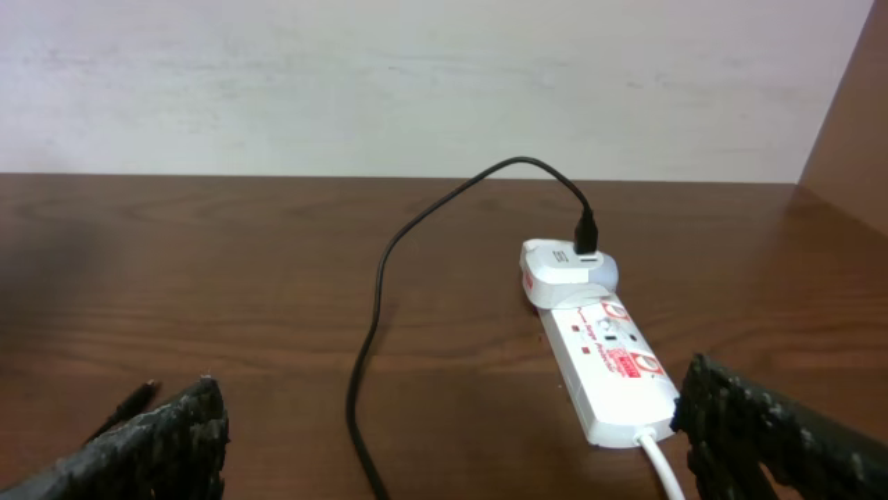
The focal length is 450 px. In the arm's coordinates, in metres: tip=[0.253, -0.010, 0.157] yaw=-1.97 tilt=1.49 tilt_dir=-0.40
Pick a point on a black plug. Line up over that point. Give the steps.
Black plug: pixel (587, 229)
Where the gripper would land: below the image
Gap right in the image ≈ 0.112 m
Gap up in the image ≈ 0.236 m
Image right, in the arm's axes = (cos(yaw), sin(yaw)) = (cos(-1.97), sin(-1.97)) = (-0.389, -0.921)
Image up, in the arm's axes = (-sin(yaw), cos(yaw)) = (0.921, -0.389)
Move = gap right × image right + gap up × image up = 0.112 × (-0.389, -0.921) + 0.236 × (0.921, -0.389) = (0.174, -0.195) m
Target = tip + move = (0.253, -0.010) + (0.174, -0.195) = (0.427, -0.205) m
Length of the move = √(0.174² + (-0.195)²) = 0.261 m
Already lined up (within 0.02 m)? 0.261 ≥ 0.02, so no
